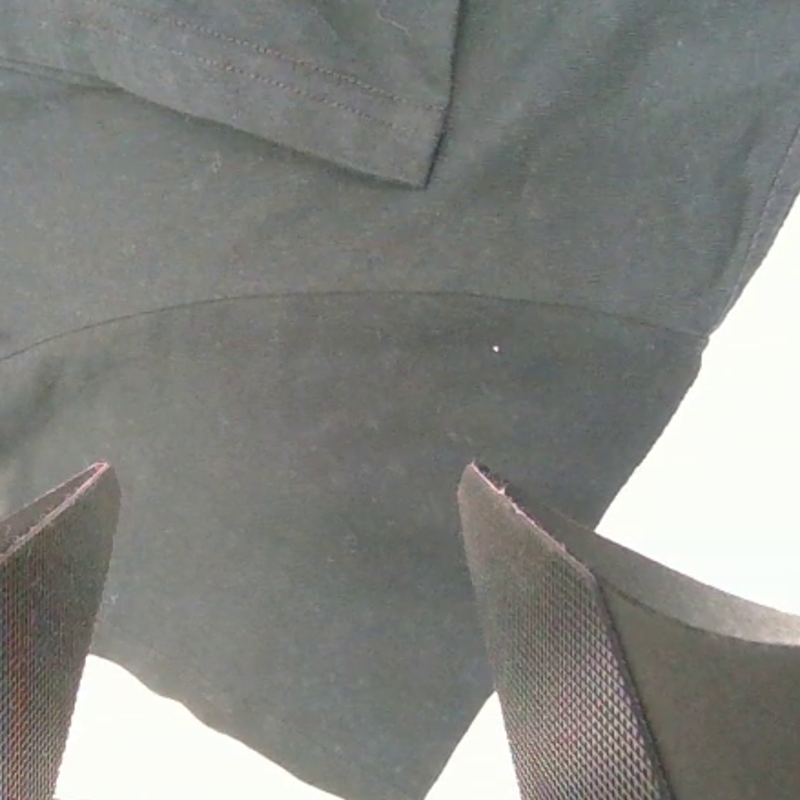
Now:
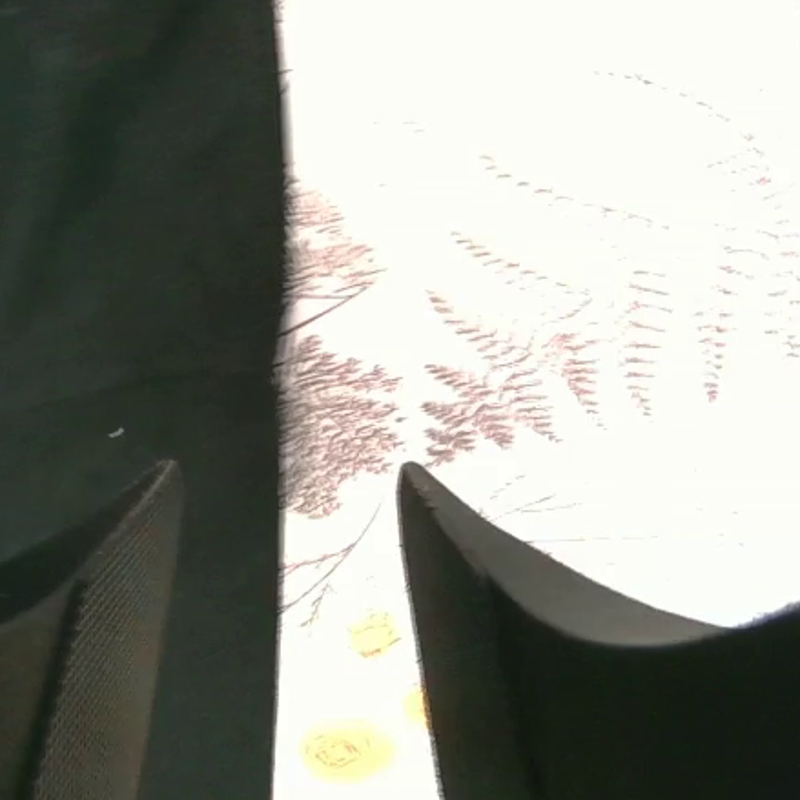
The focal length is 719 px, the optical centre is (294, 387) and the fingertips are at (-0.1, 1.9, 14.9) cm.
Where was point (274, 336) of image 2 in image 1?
[726, 307]
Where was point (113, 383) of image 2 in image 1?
[526, 297]
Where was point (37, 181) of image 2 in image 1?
[553, 68]
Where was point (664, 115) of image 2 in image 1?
out of view
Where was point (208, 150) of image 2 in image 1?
[755, 91]
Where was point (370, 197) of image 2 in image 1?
out of view
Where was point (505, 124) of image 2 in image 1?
out of view
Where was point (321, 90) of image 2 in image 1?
out of view
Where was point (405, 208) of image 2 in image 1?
out of view
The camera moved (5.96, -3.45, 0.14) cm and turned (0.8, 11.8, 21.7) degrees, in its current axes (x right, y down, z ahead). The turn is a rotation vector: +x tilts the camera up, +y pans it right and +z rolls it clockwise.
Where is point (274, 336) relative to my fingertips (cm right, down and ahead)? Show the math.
Same point in image 1: (726, 307)
Lens distortion: small
Corrected for the turn = (726, 307) rotated by (-0.8, -11.8, -21.7) degrees = (496, 209)
Disparity in x = 496 - 274 = 222 px
Pixels from centre = 496 - 294 = 202 px
Depth = (focal length * move right - pixels from centre * move ahead) / disparity = (719 * 5.96 - 202 * 0.14) / 222 = (4285.24 - 28.28) / 222 = 4256.96 / 222 = 19.2 cm
Right of the camera = (x - centre x) * depth / focal length = (274 - 294) * 19.2 / 719 = -0.5 cm
Down from the camera = (y - centre y) * depth / focal length = (336 - 387) * 19.2 / 719 = -1.4 cm
From the fingertips = (right, down, depth) - fingertips = (-0.5, -1.4, 19.2) - (-0.1, 1.9, 14.9) = (-0.4, -3.3, 4.3) cm
If I closed now, would that point be between the fingertips? no
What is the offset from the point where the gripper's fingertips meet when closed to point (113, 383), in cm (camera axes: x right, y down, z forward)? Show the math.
Same point in image 1: (526, 297)
Lens distortion: small
Corrected for the turn = (526, 297) rotated by (-0.8, -11.8, -21.7) degrees = (329, 261)
Disparity in x = 329 - 113 = 216 px
Pixels from centre = 329 - 294 = 35 px
Depth = (focal length * move right - pixels from centre * move ahead) / disparity = (719 * 5.96 - 35 * 0.14) / 216 = (4285.24 - 4.9) / 216 = 4280.34 / 216 = 19.8 cm
Right of the camera = (x - centre x) * depth / focal length = (113 - 294) * 19.8 / 719 = -5.0 cm
Down from the camera = (y - centre y) * depth / focal length = (383 - 387) * 19.8 / 719 = -0.1 cm
From the fingertips = (right, down, depth) - fingertips = (-5.0, -0.1, 19.8) - (-0.1, 1.9, 14.9) = (-4.9, -2.0, 4.9) cm
If I closed now, would that point be between the fingertips? no
